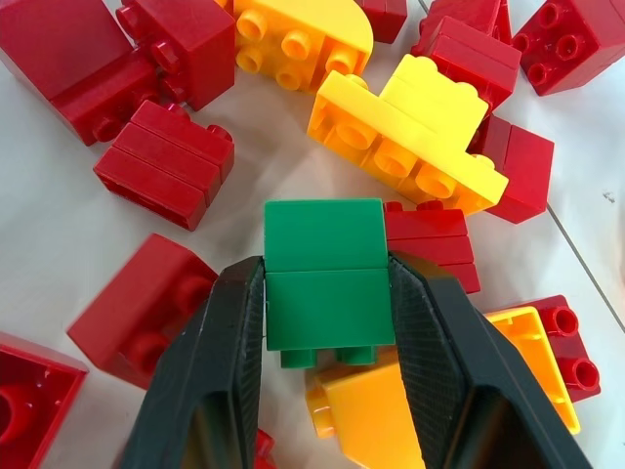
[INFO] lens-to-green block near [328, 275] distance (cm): 9.5
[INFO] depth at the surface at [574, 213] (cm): 15.1
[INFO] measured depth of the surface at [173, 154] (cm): 10.8
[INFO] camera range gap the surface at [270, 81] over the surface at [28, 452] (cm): 5.1
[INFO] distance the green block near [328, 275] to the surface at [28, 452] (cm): 8.1
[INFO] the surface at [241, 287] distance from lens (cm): 7.7
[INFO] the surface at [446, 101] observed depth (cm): 11.8
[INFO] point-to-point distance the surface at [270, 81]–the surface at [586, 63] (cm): 12.2
